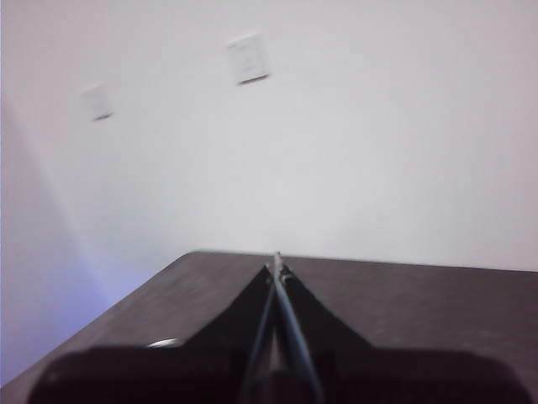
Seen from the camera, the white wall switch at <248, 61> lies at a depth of 84.3 centimeters.
